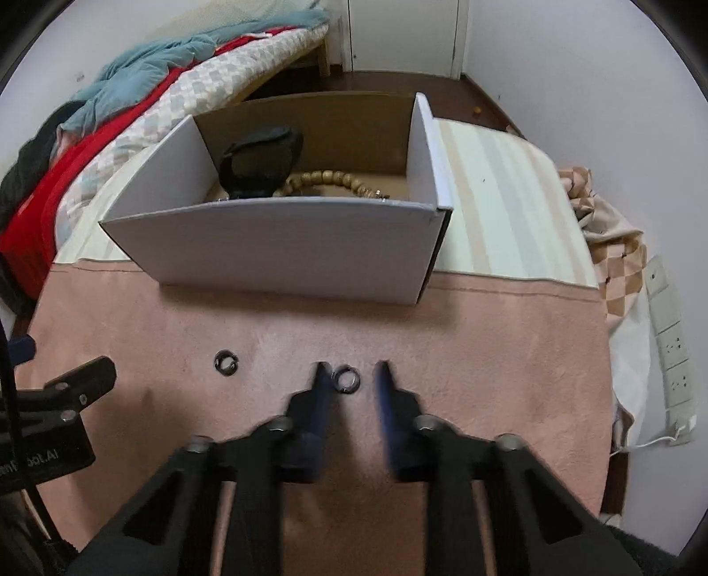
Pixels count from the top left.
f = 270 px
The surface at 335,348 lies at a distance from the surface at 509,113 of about 1.54 meters.
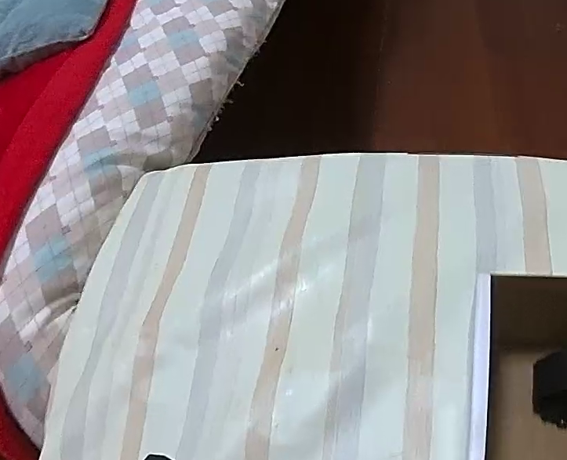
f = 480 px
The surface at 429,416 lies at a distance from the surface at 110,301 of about 0.21 meters.
